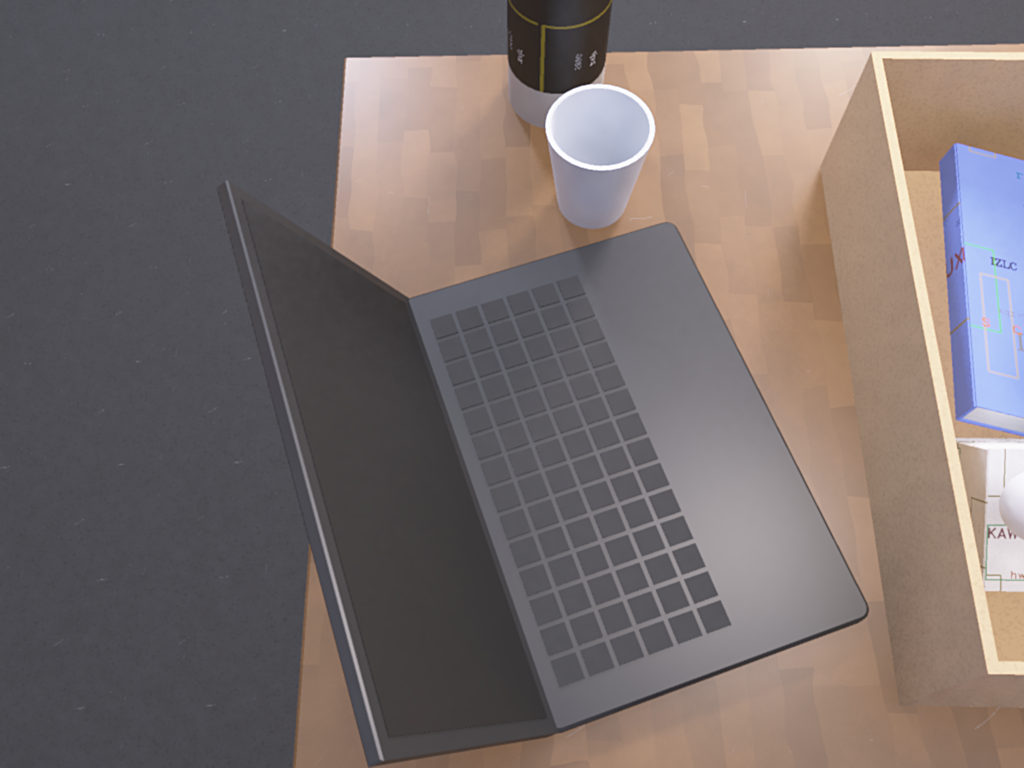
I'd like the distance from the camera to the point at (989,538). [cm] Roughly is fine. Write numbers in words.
Fifty-four centimetres
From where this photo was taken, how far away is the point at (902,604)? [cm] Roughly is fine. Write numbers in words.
Fifty-seven centimetres
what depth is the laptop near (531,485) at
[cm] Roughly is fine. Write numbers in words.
Sixty-two centimetres
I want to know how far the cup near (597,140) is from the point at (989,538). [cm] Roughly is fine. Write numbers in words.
Thirty-eight centimetres
